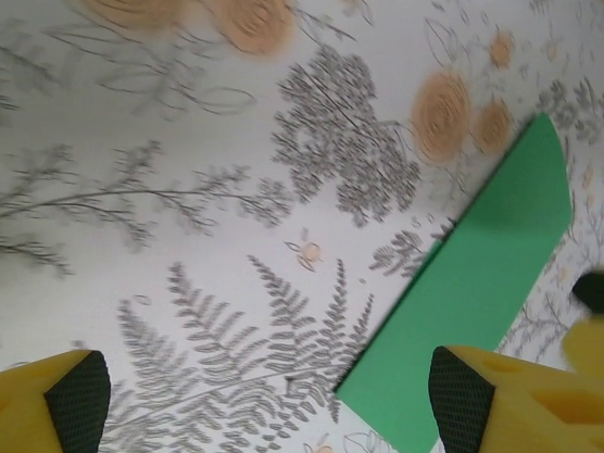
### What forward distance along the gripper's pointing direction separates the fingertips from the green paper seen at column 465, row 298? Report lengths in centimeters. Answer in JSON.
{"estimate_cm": 11.7}

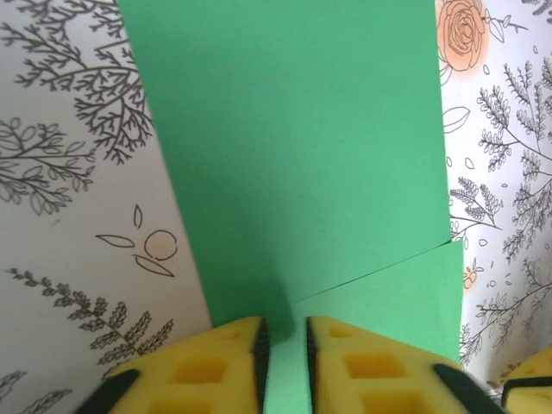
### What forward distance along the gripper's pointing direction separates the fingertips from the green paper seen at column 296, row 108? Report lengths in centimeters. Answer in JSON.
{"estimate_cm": 2.4}

